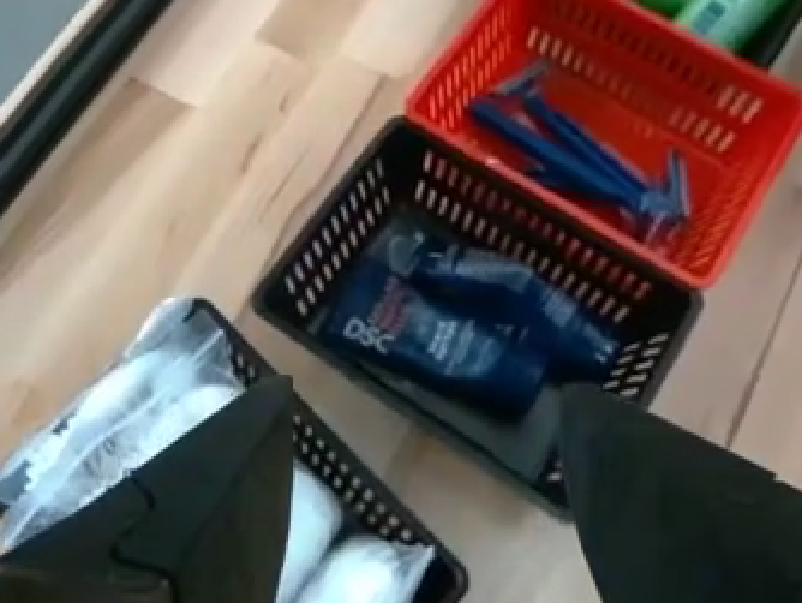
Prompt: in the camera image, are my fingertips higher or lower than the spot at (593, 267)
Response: lower

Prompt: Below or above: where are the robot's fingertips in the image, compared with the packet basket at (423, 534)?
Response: above

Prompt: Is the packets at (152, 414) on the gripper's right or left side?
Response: left

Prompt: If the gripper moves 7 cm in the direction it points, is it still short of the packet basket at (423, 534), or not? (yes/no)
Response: yes

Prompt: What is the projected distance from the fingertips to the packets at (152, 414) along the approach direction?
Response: roughly 157 mm

